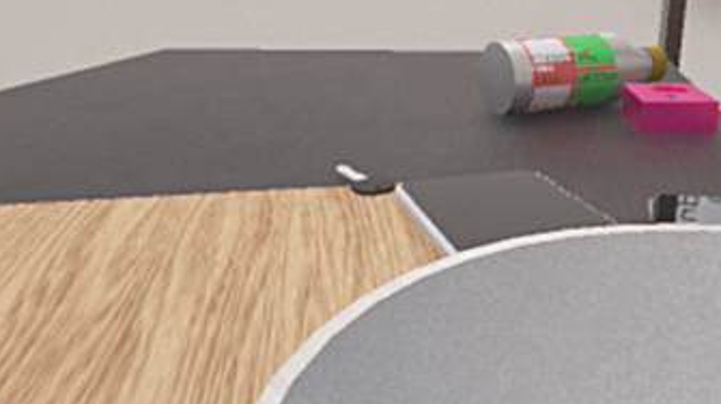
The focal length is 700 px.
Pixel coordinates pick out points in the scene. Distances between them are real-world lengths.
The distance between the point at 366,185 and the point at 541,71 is 0.204 meters.
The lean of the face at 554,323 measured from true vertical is 20°.
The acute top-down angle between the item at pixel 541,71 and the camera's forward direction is 72°.
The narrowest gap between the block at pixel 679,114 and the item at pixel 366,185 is 0.198 meters.
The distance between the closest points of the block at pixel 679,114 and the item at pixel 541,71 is 0.006 meters.
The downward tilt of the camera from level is 19°.
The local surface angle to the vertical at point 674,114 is 0°.
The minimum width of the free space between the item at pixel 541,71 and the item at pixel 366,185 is 0.163 meters.
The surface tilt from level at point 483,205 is 0°.
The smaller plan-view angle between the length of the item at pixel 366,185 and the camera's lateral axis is 64°.
